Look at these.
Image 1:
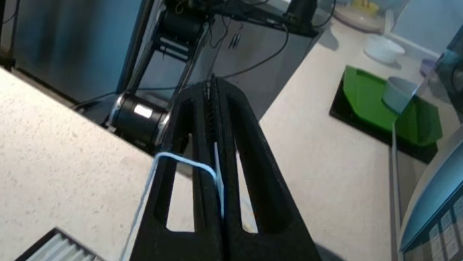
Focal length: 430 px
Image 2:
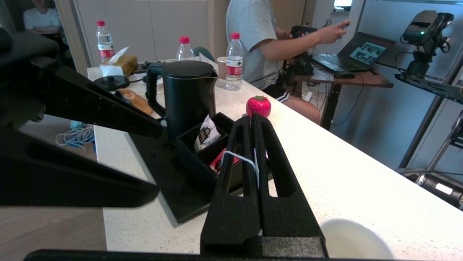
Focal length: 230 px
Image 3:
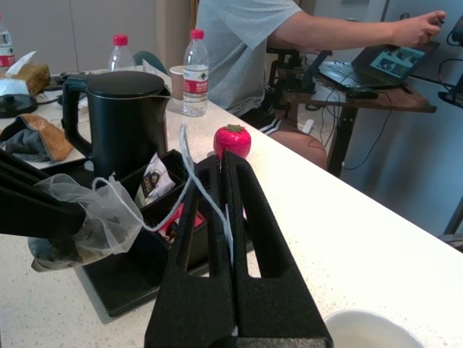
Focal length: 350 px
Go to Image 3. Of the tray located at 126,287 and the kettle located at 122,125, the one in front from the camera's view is the tray.
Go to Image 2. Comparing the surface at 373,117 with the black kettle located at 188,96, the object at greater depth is the surface at 373,117.
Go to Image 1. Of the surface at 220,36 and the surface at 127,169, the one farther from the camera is the surface at 220,36.
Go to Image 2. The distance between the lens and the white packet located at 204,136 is 0.5 meters.
